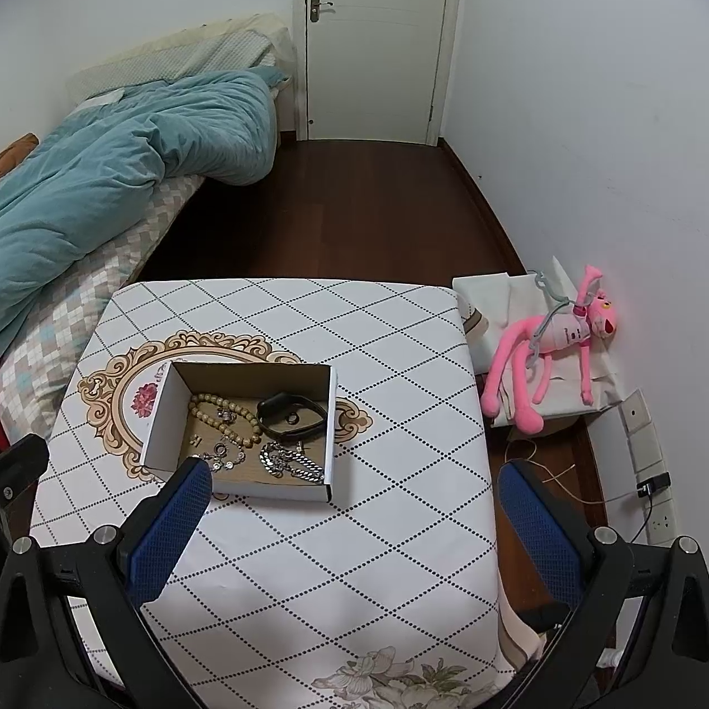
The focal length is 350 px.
What is the longest measurement of the black strap near 271,410, in metres? Just the number.
0.077
Set the gripper width for the black strap near 271,410: how wide is it, in metres? Just the number.
0.052
